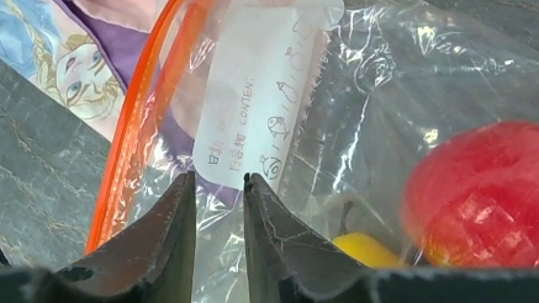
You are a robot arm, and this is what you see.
For alignment with the red fake fruit seen at (511, 193), the direction of travel is right.
Counting only the direction the gripper points, the red fake fruit seen at (511, 193) is ahead of the jaw tips by 0.3 inches.
